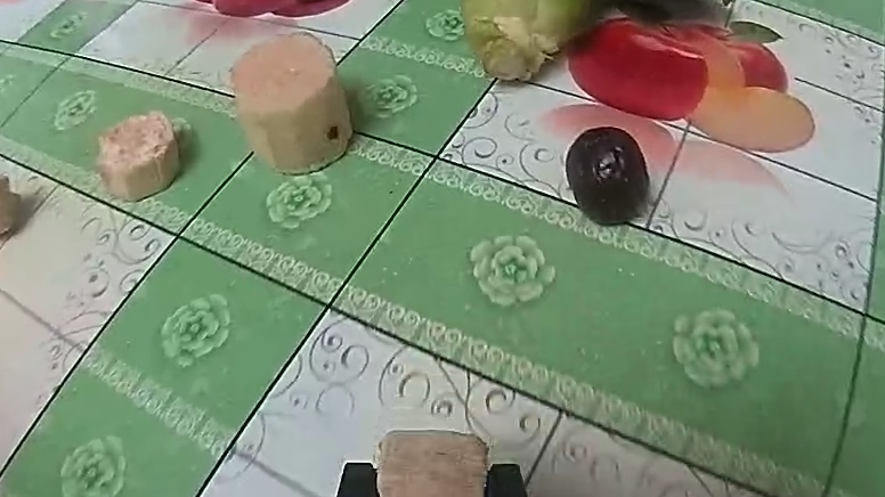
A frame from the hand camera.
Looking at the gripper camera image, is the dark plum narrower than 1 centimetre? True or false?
False
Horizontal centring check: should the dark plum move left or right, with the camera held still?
Left
